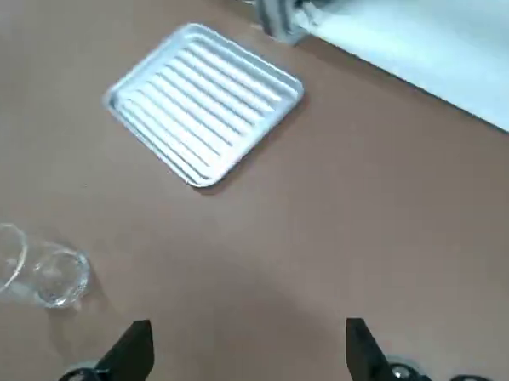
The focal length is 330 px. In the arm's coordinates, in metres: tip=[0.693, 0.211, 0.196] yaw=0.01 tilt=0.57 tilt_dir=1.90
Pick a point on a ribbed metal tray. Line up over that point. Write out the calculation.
Ribbed metal tray: at (202, 99)
Spot straight below the gripper: (301, 336)
Offset right in the image: about -0.127 m
Offset up in the image: about 0.317 m
Image right, in the arm's axes = (cos(yaw), sin(yaw)) = (cos(0.01), sin(0.01)) = (1.000, 0.010)
Image up, in the arm's axes = (-sin(yaw), cos(yaw)) = (-0.010, 1.000)
Move = offset right * image right + offset up * image up = -0.127 * (1.000, 0.010) + 0.317 * (-0.010, 1.000) = (-0.130, 0.316) m
Goal = tip + move = (0.693, 0.211) + (-0.130, 0.316) = (0.563, 0.527) m
Distance to move = sqrt((-0.130)^2 + 0.316^2) = 0.342 m
Already lined up (within 0.02 m)? 0.342 >= 0.02, so no
